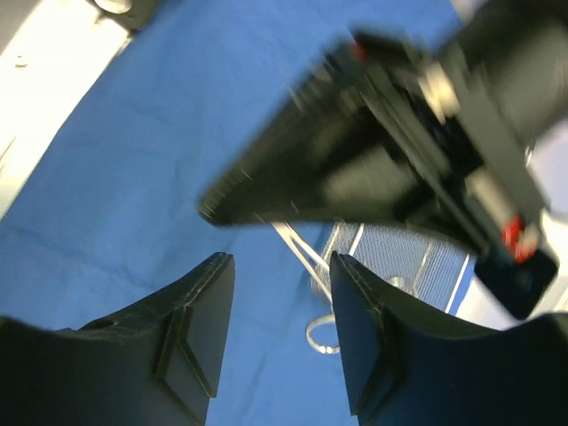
**fingertips—the blue cloth at [103, 228] distance? [cm] Leave out the unit.**
28.8

